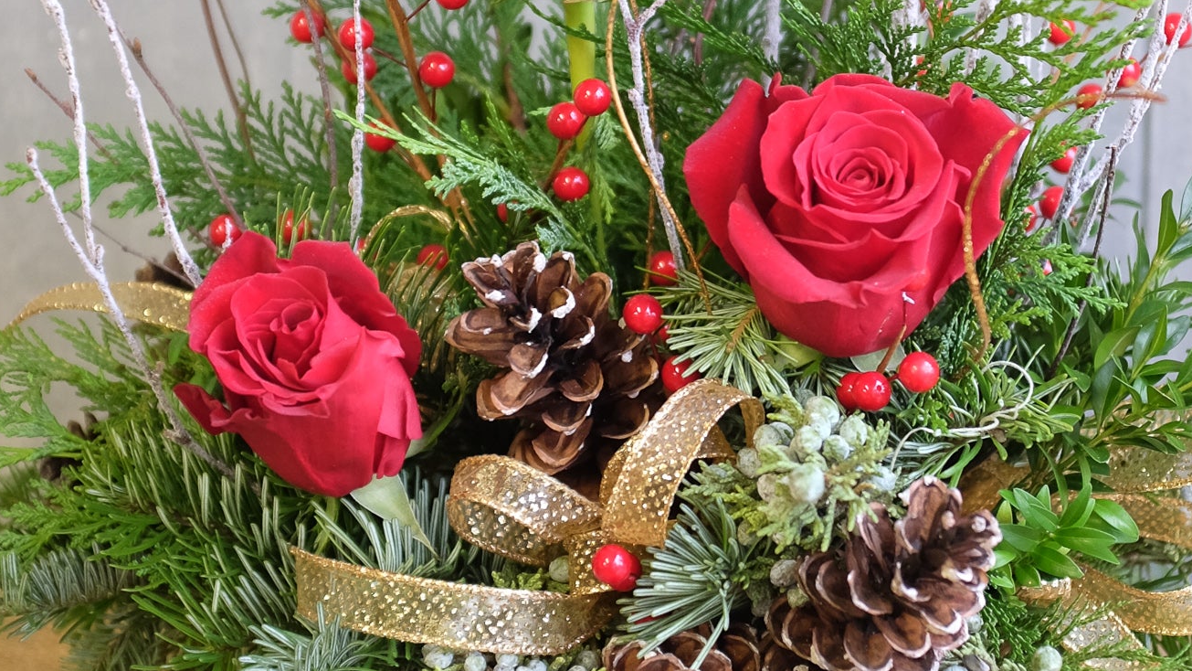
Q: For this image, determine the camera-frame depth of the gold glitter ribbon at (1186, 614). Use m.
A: Looks like 0.728m.
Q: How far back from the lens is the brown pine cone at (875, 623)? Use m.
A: Maybe 0.658m.
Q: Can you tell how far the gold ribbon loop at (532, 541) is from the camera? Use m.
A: The camera is 0.711m from the gold ribbon loop at (532, 541).
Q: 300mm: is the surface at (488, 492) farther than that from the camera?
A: yes
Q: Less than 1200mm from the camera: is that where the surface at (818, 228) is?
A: yes
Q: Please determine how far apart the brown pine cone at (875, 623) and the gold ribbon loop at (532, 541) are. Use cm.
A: That's roughly 11.0cm.
